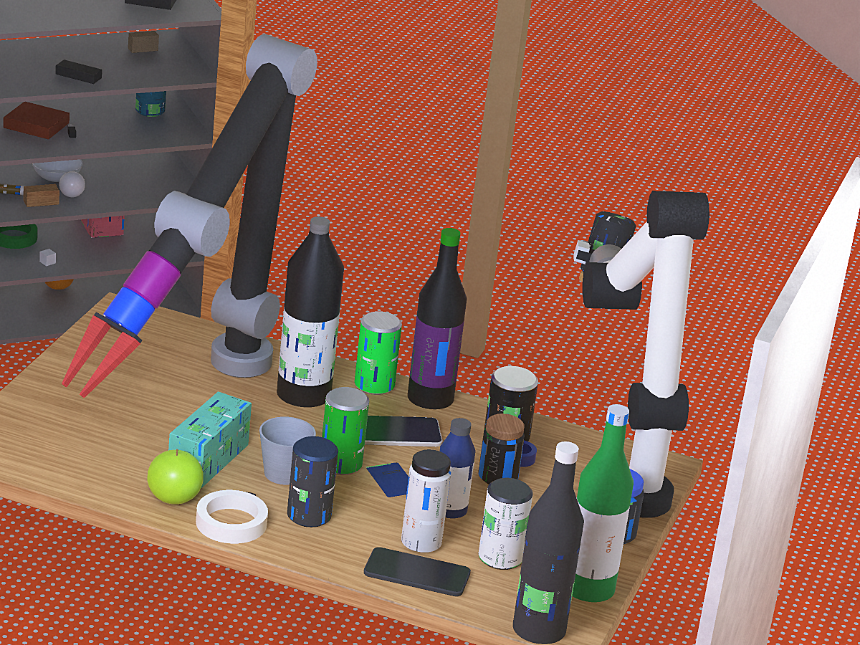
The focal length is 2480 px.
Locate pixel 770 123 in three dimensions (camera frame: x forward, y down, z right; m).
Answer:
(6.980, -0.559, 0.956)

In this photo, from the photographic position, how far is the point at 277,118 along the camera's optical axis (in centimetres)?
384.0

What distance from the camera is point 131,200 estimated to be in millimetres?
5490

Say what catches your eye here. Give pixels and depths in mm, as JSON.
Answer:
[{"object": "phone", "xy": [417, 571], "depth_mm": 3571}, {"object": "can", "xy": [312, 481], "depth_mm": 3611}]

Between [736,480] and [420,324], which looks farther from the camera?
[420,324]

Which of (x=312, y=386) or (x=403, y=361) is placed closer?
(x=312, y=386)

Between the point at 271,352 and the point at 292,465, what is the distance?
0.43m

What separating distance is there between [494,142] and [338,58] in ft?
5.74

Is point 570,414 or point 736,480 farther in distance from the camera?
point 570,414

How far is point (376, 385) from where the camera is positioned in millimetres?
3991

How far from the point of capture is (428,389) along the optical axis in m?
3.97

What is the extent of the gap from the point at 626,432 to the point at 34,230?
1.40 meters

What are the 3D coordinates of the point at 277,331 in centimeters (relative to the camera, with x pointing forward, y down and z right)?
(566.4, 2.0, -34.7)

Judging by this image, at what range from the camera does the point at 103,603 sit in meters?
4.70

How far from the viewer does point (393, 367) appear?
399.0 centimetres

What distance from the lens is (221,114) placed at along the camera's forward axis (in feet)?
17.12

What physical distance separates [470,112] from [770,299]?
46.33 inches

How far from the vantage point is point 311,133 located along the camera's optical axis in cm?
660.4
